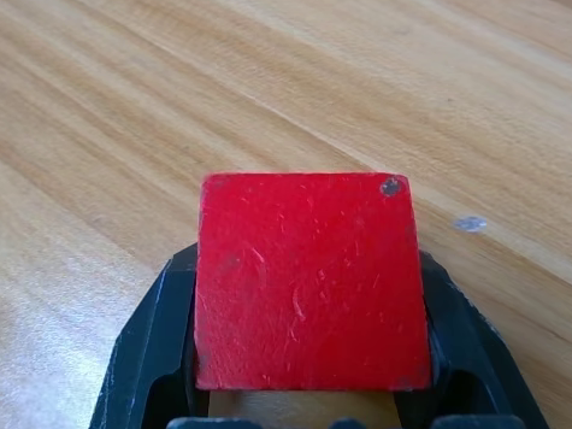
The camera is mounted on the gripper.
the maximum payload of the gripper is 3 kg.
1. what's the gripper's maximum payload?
3 kg
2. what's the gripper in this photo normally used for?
it's used for grabbing and holding things.
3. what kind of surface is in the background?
a light wood-grain surface
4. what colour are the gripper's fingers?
the gripper's fingers are black.
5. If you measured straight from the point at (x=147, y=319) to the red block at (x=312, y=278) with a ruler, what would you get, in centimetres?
3.4
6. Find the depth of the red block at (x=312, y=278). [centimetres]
9.0
